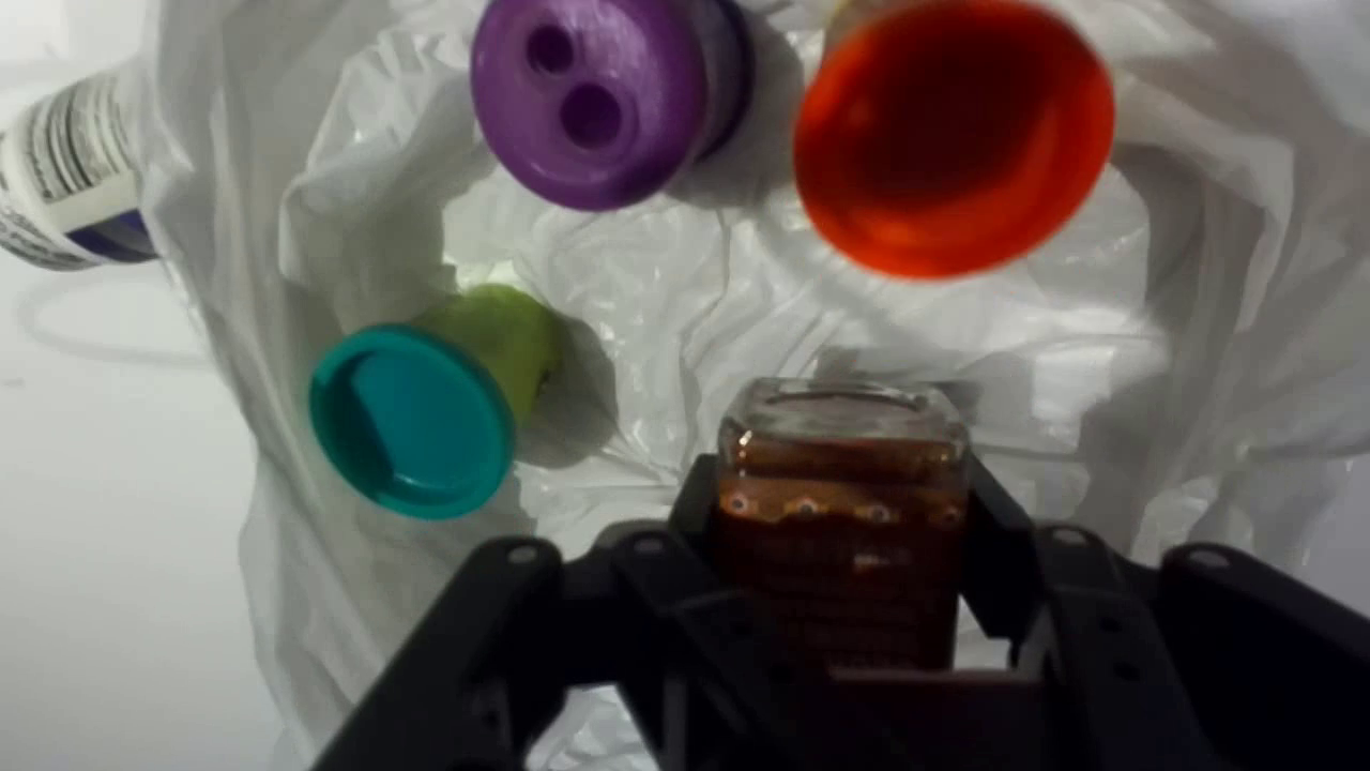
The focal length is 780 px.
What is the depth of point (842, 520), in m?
0.135
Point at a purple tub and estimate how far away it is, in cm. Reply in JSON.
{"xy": [637, 102], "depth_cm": 13.9}
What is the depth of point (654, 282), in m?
0.213
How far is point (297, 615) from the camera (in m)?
0.204
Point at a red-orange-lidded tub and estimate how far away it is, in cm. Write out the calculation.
Location: (947, 151)
Edge pixels: (794, 140), (1112, 140)
Span in pixels = 1112 - 794 = 318 px
Physical span: about 5.1 cm
Depth = focal length * physical span / span in pixels = 780 * 5.1 / 318 = 12.5 cm
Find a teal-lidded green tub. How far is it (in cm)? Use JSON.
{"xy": [428, 418], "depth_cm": 18.8}
